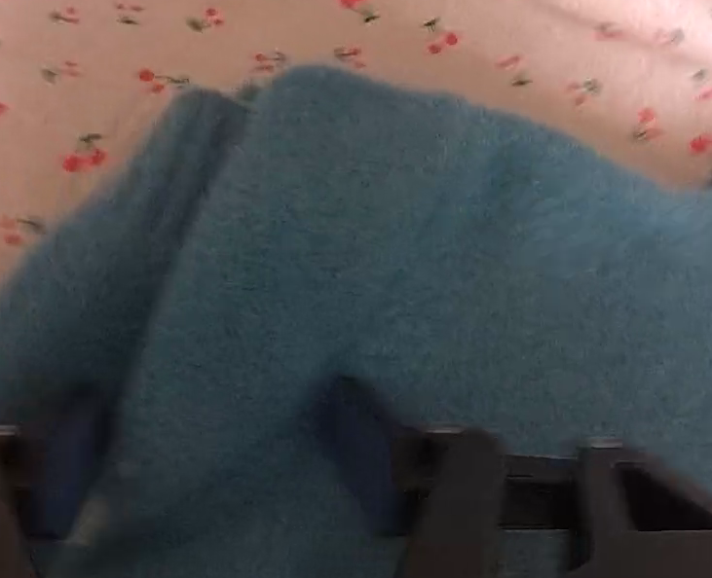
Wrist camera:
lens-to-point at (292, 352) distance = 12.6 cm
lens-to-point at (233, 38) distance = 26.0 cm
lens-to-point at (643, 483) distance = 8.3 cm
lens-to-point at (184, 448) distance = 11.9 cm
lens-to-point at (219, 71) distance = 25.3 cm
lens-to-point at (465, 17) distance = 28.0 cm
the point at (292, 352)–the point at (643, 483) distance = 6.5 cm
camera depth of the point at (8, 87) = 23.7 cm
